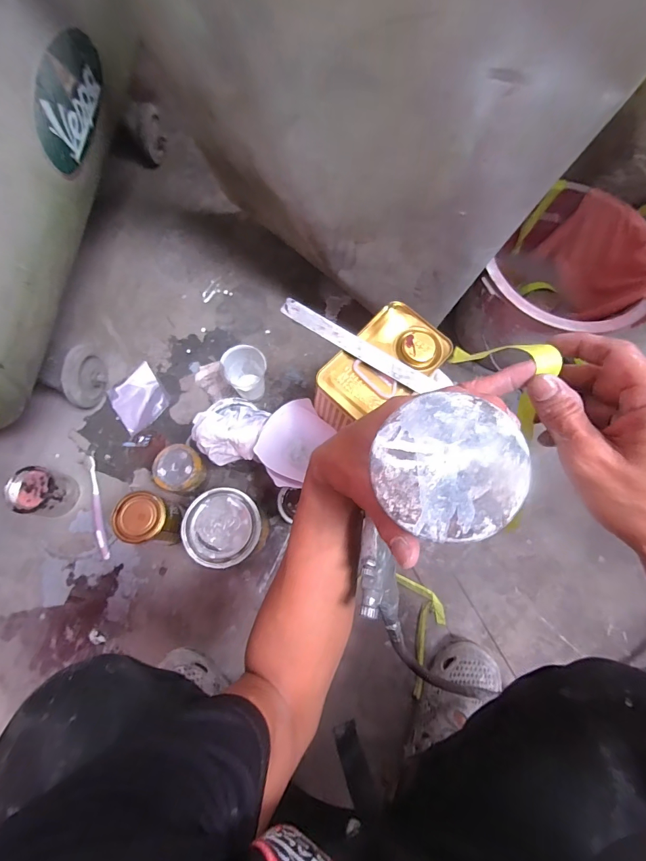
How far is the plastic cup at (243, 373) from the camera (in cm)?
68.4
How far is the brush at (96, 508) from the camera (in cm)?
65.9
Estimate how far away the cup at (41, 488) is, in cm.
63.1
